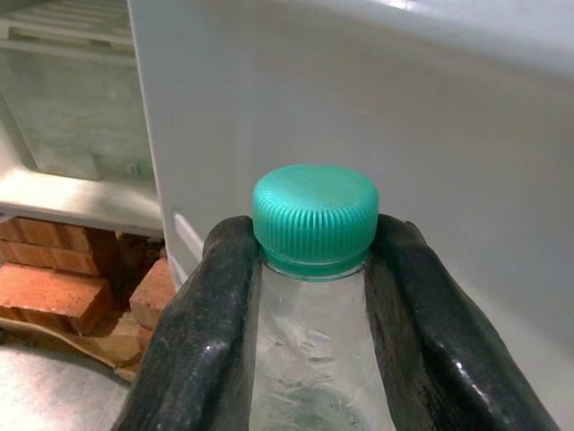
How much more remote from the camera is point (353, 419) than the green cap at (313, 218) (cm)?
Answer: 4.0 cm
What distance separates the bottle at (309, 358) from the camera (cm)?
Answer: 10.5 cm
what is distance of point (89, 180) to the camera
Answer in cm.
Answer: 64.3 cm
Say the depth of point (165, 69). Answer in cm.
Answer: 27.4 cm
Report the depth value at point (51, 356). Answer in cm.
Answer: 65.6 cm
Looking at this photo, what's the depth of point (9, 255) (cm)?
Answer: 70.0 cm
